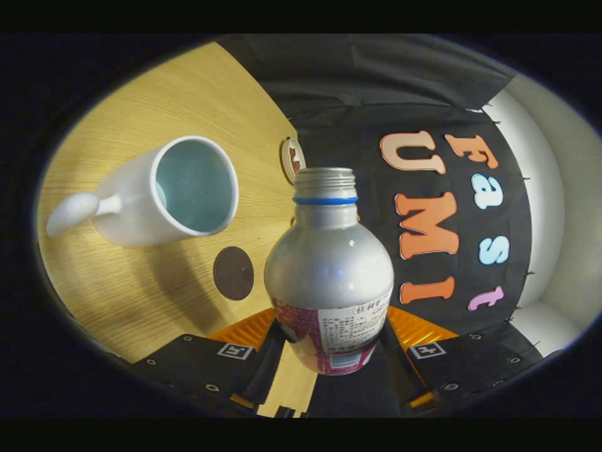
- the small light wooden disc at (292, 161) distance to camera: 67.2 cm
- farther target (the dark round coaster at (233, 273), point (275, 321)): the dark round coaster at (233, 273)
- the bottle at (329, 269) observed depth: 8.5 cm
